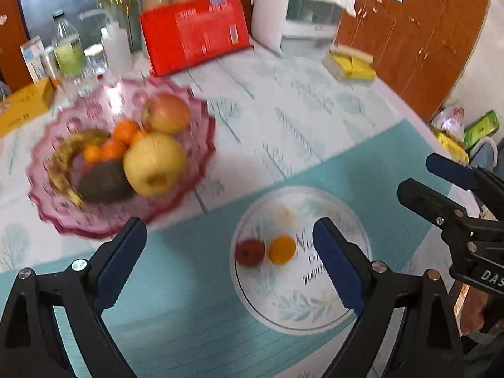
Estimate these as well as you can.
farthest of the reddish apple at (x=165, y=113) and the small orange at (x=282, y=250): reddish apple
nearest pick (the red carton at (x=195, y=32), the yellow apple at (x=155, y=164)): yellow apple
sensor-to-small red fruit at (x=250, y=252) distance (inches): 9
